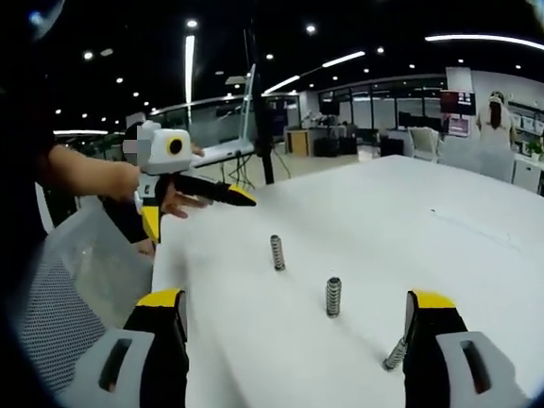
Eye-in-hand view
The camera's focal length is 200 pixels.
**how far away is the spot at (453, 174) from the camera in this shot
In cm, please. A rough figure will do. Spell it out.**
Sixty-one centimetres.

**Depth ordering question: the spot at (224, 44) in front of the spot at (345, 243) relative to the camera? (yes/no)**
No.

**is the spot at (301, 368) closer than 8 centimetres to the camera
(yes/no)**
No.

**Okay, how far behind the spot at (207, 348) does the spot at (440, 214) sit? In cm, please. A rough figure will do. Spell it out.**
Seventeen centimetres.

**Tell me the distance from the viewpoint to the spot at (368, 204). In cm, please. A rough figure will do. Spell it out.**
Forty-six centimetres.

